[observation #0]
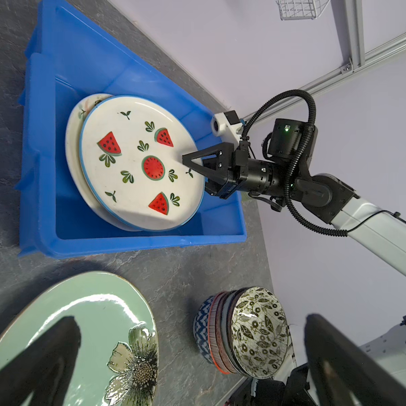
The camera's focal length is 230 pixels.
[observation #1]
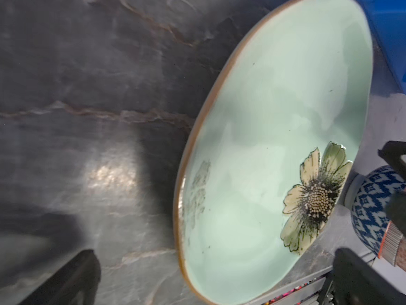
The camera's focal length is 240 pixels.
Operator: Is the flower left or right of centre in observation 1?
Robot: right
